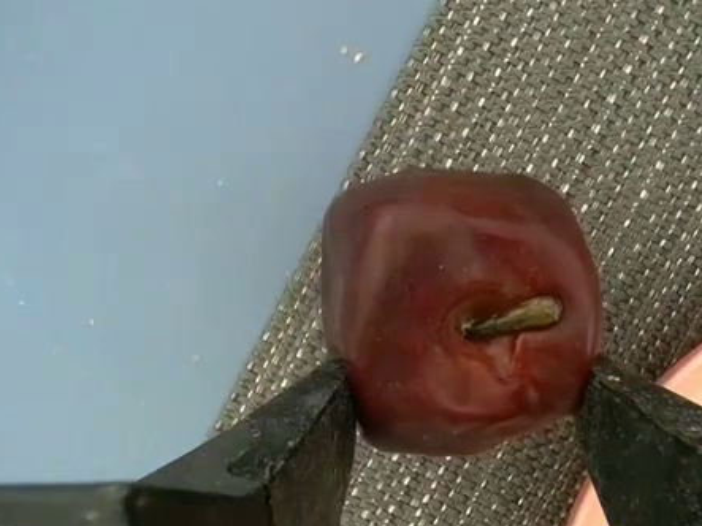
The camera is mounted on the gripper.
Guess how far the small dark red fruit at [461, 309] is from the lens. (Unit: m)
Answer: Looking through the camera, the small dark red fruit at [461, 309] is about 0.088 metres away.
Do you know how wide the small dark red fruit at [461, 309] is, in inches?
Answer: Measured across, the small dark red fruit at [461, 309] comes to 2.0 inches.
